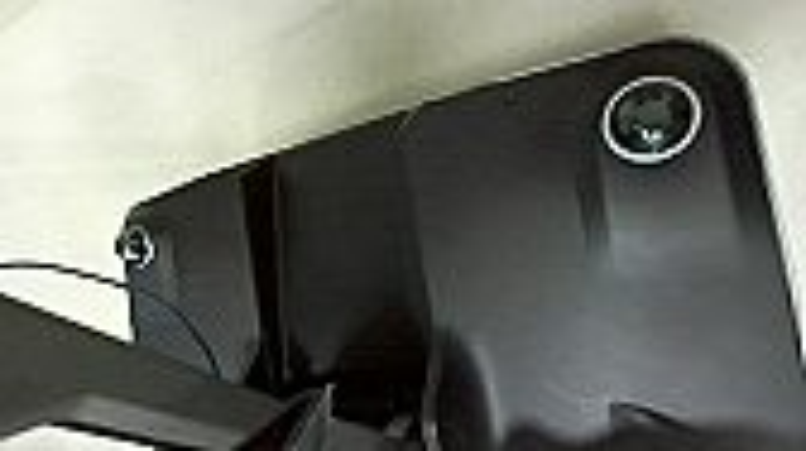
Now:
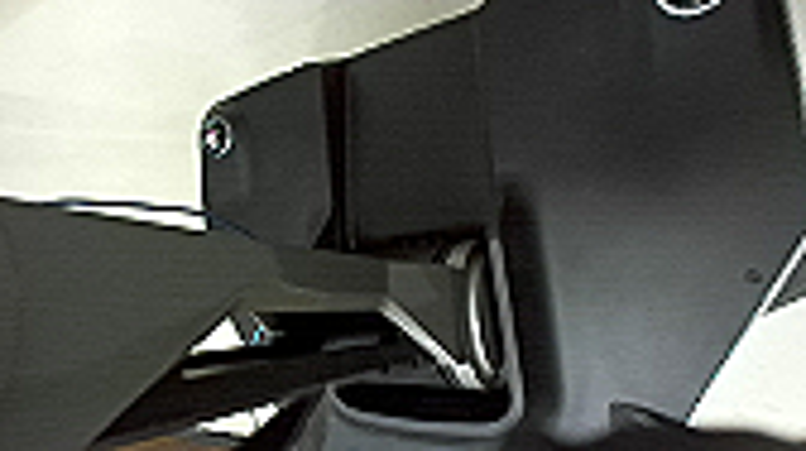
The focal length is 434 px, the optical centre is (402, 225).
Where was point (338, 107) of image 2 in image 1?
[265, 217]
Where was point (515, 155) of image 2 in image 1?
[452, 311]
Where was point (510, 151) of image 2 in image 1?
[447, 304]
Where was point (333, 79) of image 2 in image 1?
[255, 186]
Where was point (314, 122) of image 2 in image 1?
[237, 238]
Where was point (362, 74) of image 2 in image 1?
[291, 172]
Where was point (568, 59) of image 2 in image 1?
[508, 201]
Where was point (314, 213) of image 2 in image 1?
[242, 342]
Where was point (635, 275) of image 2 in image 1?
out of view
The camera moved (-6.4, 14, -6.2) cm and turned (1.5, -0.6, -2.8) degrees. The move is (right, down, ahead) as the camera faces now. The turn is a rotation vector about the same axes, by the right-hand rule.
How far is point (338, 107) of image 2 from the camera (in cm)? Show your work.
Same point in image 1: (265, 217)
Lens distortion: small
Without the rotation = (265, 217) rotated by (-1.5, 0.6, 2.8) degrees = (270, 222)
Parallax in y = 222 - 107 = 115 px
Pixels from centre = 222 - 225 = -3 px
Depth = (focal length × move down - pixels from centre × move ahead) / parallax = (434 × 14 - (-3) × (-6.2)) / 115 = (6076 - 18.6) / 115 = 6057.4 / 115 = 52.7 cm
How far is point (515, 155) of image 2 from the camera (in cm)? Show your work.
Same point in image 1: (452, 311)
Lens distortion: small
Without the rotation = (452, 311) rotated by (-1.5, 0.6, 2.8) degrees = (452, 325)
Parallax in y = 325 - 155 = 170 px
Pixels from centre = 325 - 225 = 100 px
Depth = (focal length × move down - pixels from centre × move ahead) / parallax = (434 × 14 - 100 × (-6.2)) / 170 = (6076 - (-620)) / 170 = 6696 / 170 = 39.4 cm
